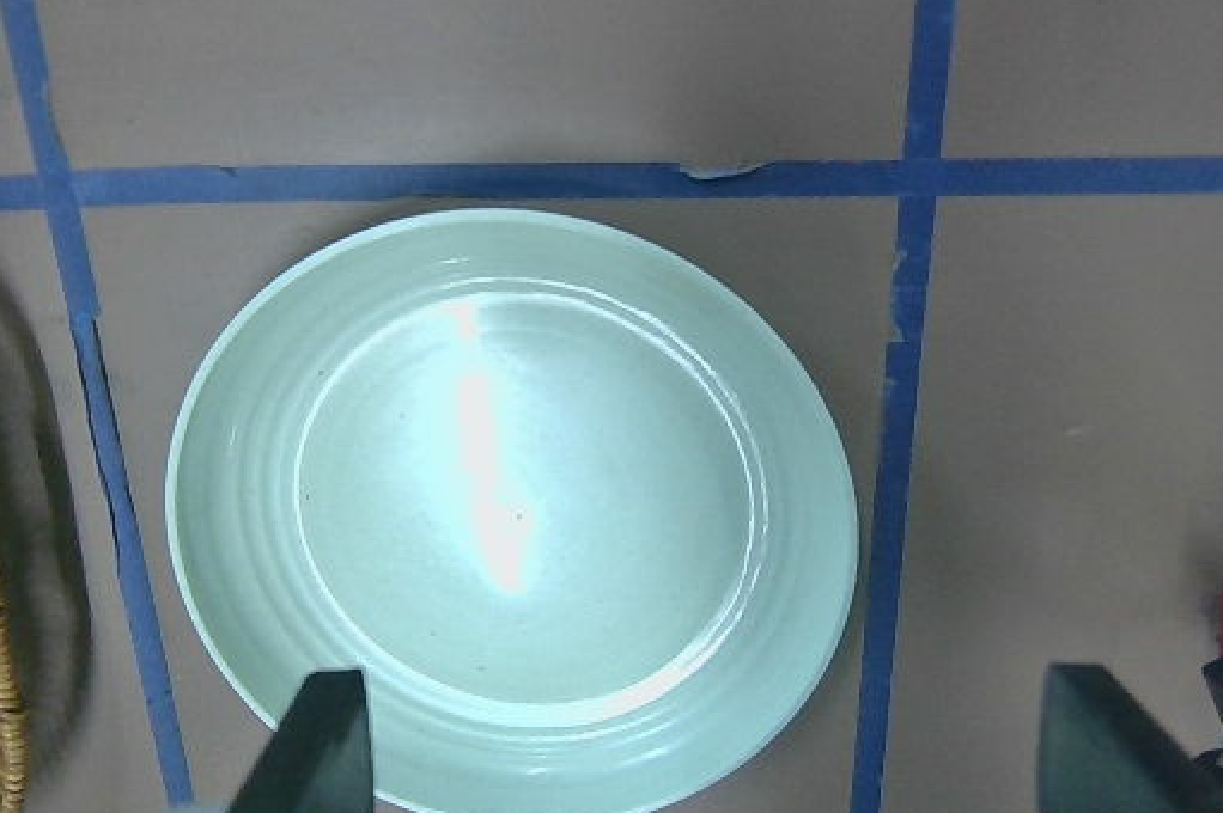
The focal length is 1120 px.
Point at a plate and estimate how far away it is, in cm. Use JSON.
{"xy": [499, 462], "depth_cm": 32.9}
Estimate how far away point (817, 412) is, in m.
0.30
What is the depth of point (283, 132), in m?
0.30
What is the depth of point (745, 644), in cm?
34.0
